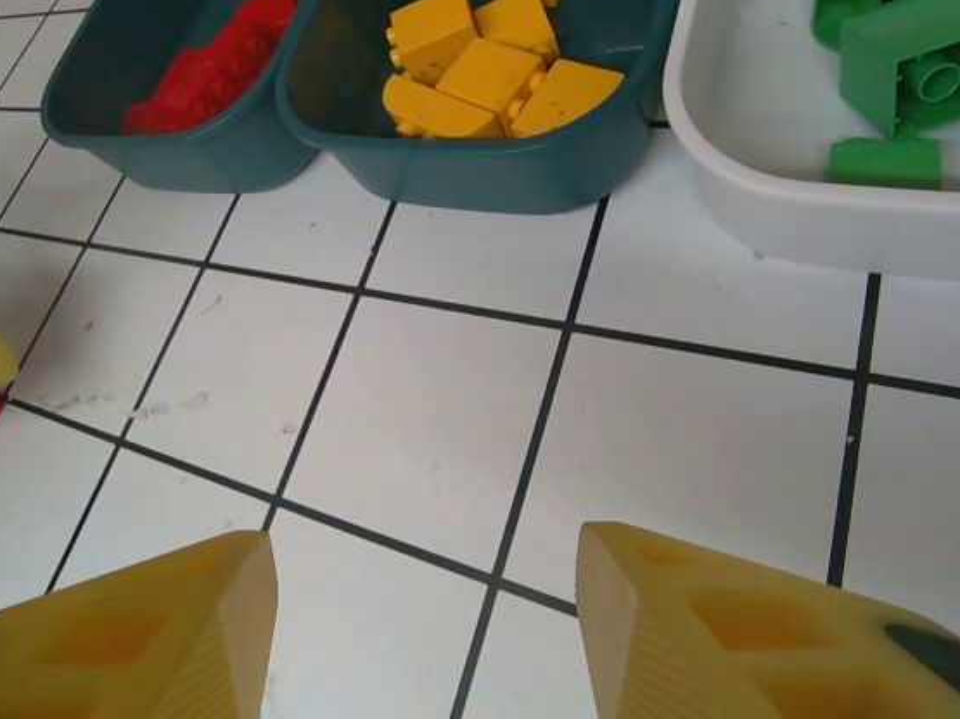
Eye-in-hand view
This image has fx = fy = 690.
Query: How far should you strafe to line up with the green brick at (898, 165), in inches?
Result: About 6.5 inches to the right, I think.
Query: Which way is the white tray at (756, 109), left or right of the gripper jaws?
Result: It's right for the white tray at (756, 109).
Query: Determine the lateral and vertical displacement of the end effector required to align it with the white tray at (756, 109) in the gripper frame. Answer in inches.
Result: Move the gripper 5.4 inches to the right and 0.9 inches up.
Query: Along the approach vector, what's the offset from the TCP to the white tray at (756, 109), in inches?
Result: Approximately 8.4 inches.
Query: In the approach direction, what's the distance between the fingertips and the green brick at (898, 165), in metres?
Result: Roughly 0.160 metres.
